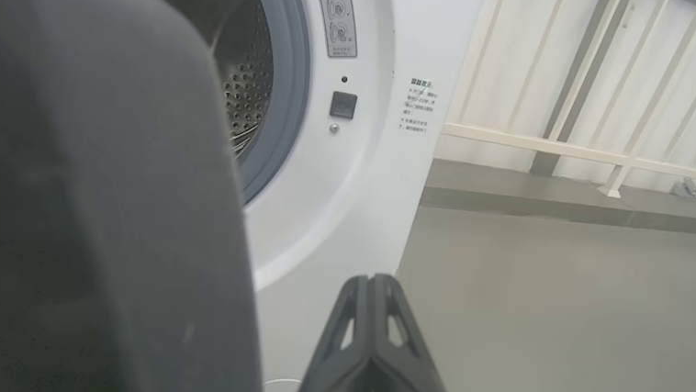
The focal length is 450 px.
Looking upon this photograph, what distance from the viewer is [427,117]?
385 mm

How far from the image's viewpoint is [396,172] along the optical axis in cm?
40.8

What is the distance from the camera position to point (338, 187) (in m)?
0.418

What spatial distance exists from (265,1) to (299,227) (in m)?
0.196

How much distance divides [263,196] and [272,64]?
114mm

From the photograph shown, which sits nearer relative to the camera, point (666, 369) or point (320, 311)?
point (320, 311)

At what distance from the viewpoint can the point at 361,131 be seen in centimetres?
39.6

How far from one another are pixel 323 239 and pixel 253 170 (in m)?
0.090

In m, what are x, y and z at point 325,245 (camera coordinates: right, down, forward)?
(-0.021, 0.048, 0.428)

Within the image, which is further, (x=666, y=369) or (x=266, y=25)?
(x=666, y=369)

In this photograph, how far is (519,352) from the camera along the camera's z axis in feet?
2.716

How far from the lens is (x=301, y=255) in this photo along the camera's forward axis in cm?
43.1

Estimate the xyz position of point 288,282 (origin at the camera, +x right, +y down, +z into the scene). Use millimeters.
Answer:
(-57, 85, 441)

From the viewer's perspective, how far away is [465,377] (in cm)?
74.4

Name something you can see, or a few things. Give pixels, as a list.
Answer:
- white railing [622, 72]

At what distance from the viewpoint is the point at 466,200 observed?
1.359 m

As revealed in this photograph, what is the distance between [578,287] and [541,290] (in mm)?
130
